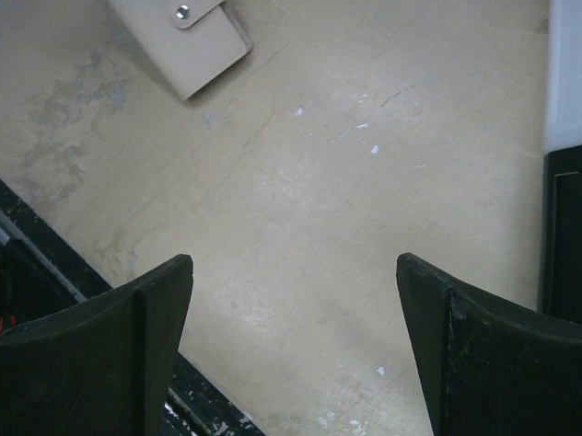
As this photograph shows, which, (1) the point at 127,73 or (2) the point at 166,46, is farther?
(1) the point at 127,73

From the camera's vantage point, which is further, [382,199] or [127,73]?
[127,73]

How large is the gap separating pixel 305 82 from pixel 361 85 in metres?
0.047

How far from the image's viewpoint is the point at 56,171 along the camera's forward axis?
37.5cm

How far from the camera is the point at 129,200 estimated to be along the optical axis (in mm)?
343

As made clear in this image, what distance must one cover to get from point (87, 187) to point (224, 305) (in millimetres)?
190

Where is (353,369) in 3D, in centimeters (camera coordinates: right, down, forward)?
(4.6, 11.2, 26.5)

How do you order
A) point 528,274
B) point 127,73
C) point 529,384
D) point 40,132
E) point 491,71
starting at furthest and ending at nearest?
point 40,132 → point 127,73 → point 491,71 → point 528,274 → point 529,384

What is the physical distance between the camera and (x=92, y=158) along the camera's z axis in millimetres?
362

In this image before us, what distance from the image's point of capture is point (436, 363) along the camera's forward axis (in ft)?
0.356

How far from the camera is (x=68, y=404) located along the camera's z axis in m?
0.070

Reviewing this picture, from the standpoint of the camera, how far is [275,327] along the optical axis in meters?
0.286

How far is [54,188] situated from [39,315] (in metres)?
0.128

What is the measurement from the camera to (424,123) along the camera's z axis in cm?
27.2

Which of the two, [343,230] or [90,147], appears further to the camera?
[90,147]

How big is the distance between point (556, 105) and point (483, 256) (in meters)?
0.105

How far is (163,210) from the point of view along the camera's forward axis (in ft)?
1.084

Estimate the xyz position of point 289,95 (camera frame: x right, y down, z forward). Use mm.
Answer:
(-1, -104, 308)

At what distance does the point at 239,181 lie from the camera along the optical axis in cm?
31.1

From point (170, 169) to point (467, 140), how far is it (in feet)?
0.820

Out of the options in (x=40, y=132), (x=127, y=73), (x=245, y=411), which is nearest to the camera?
(x=245, y=411)

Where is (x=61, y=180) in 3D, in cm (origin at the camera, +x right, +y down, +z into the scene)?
(-23.6, -3.8, 37.1)

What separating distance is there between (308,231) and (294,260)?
26 millimetres
